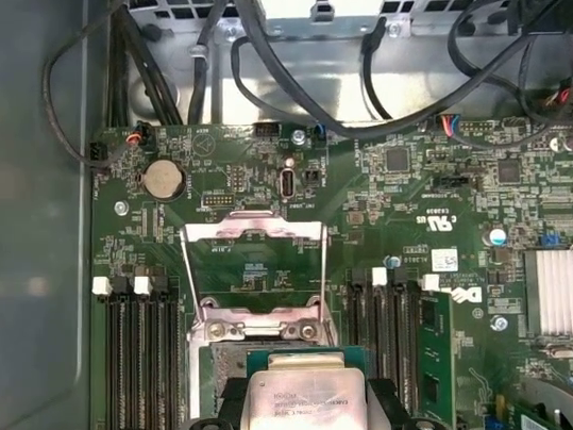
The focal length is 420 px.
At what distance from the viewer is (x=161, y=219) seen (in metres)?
0.221

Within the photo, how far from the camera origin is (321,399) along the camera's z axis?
0.484 ft

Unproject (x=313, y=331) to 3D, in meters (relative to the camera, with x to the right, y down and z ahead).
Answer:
(0.013, 0.058, 0.207)

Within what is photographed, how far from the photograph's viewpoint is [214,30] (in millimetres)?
242

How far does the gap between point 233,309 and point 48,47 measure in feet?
0.486

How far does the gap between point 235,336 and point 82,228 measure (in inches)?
3.80

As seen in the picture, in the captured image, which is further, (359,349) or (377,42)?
(377,42)

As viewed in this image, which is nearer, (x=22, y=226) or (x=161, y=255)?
(x=22, y=226)

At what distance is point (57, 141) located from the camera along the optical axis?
19.7cm

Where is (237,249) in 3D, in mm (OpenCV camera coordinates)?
(-25, 18, 219)

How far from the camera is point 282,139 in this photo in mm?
225

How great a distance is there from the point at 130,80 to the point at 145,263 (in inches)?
4.25

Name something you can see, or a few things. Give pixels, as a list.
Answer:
- cpu cover (255, 227)

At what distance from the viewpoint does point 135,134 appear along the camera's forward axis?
0.205 metres

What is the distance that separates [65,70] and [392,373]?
0.718 feet

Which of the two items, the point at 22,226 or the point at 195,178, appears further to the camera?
the point at 195,178

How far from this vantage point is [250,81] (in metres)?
0.243

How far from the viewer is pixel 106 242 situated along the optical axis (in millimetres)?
221
